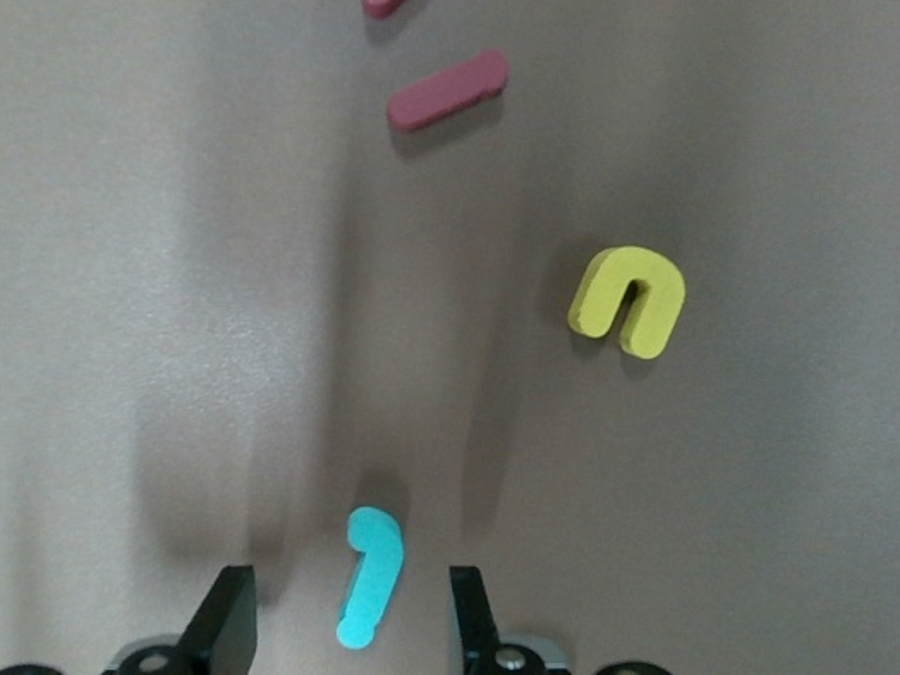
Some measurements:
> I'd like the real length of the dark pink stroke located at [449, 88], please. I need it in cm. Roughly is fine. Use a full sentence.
At its longest, the dark pink stroke located at [449, 88] measures roughly 3 cm.
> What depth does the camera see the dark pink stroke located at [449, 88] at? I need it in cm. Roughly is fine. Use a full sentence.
The depth of the dark pink stroke located at [449, 88] is 15 cm.
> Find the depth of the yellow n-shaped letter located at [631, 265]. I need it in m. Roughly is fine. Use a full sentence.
The camera sees the yellow n-shaped letter located at [631, 265] at a depth of 0.16 m.
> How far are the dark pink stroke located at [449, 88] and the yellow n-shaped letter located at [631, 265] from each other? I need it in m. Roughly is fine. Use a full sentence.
The distance separating the dark pink stroke located at [449, 88] and the yellow n-shaped letter located at [631, 265] is roughly 0.06 m.
